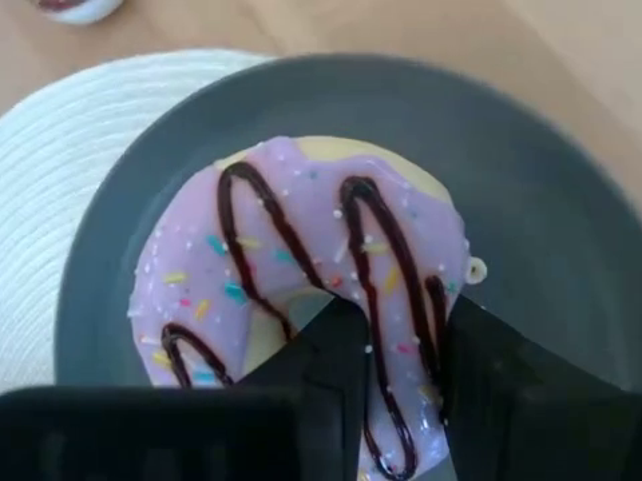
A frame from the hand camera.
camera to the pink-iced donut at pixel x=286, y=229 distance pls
0.087 meters
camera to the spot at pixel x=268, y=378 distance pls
0.063 meters
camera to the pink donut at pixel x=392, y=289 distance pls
0.085 meters
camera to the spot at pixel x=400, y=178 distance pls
0.085 meters
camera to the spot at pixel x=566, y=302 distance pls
0.119 meters
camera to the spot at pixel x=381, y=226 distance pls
0.083 meters
